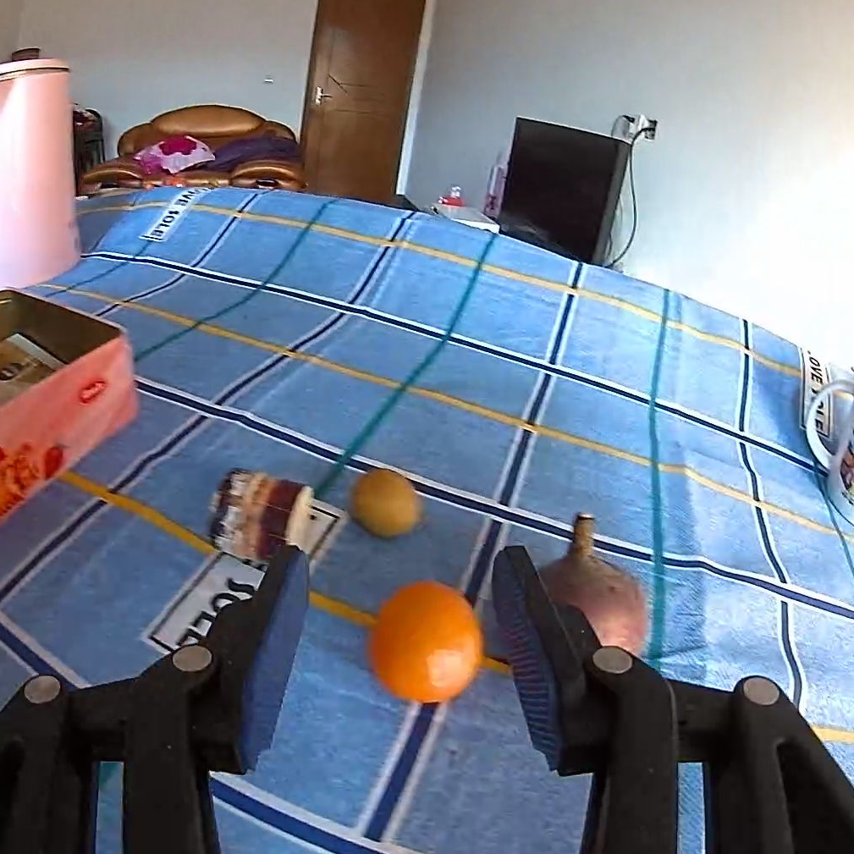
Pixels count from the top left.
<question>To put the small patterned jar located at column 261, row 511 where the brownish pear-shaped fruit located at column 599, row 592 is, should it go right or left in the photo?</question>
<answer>Right</answer>
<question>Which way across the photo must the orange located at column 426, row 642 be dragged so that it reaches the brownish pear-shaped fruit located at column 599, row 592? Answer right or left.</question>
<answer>Right</answer>
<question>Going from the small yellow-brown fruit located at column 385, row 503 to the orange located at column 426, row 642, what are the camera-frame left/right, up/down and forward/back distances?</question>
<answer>1.3 centimetres to the right; 3.3 centimetres down; 6.2 centimetres back</answer>
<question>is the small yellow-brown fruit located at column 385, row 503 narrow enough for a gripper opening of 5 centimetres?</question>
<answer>Yes</answer>
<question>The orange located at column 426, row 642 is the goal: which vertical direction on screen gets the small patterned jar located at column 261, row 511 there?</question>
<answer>Down</answer>
